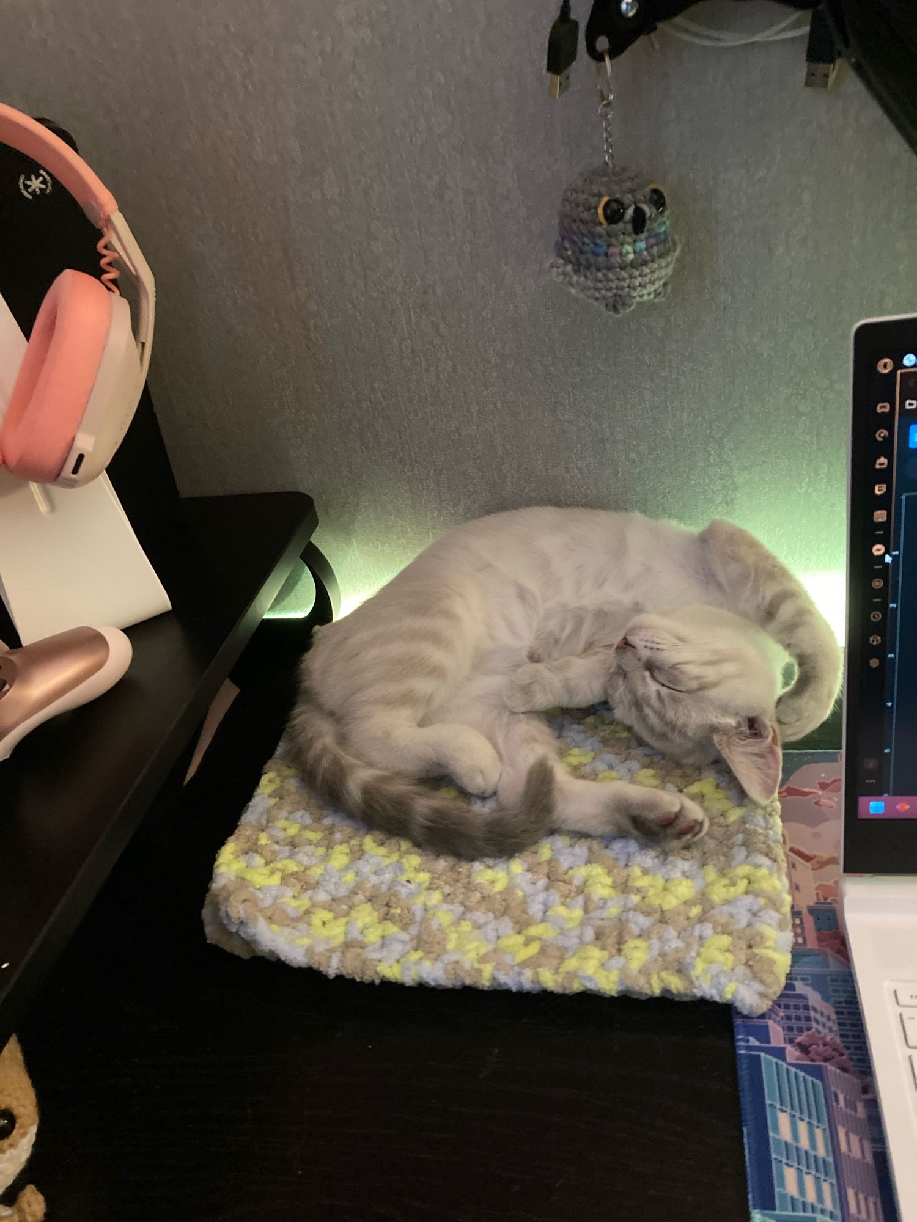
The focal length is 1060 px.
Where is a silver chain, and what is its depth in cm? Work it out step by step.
Position in the image: (606, 109)
Endpoints: (605, 51), (612, 172)
Apparent span = sqrt((612 - 605)^2 + (172 - 51)^2) = 121 px
Physical span: about 7.0 cm
Distance from the camera = focal length * physical span / apparent span = 1060 * 7.0 / 121 = 61.3 cm
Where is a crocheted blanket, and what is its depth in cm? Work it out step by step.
Position in the image: (517, 897)
Endpoints: (214, 887), (786, 897)
Apparent span = sqrt((786 - 214)^2 + (897 - 887)^2) = 572 px
Physical span: about 30.4 cm
Distance from the camera = focal length * physical span / apparent span = 1060 * 30.4 / 572 = 56.3 cm
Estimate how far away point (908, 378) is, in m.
0.454
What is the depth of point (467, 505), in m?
0.795
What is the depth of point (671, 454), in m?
0.746
